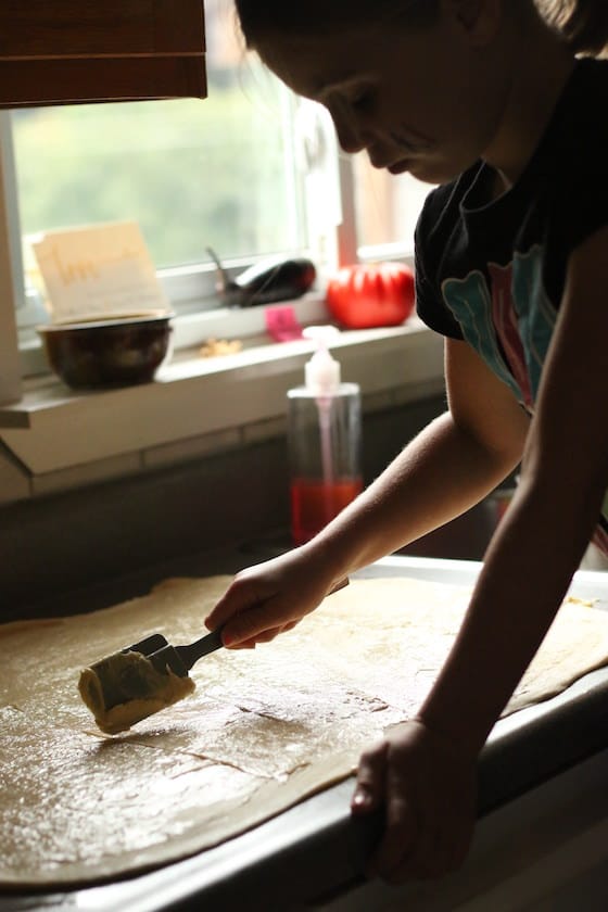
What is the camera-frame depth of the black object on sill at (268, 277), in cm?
193.2
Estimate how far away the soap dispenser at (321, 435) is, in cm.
169.7
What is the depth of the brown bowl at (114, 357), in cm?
153.2
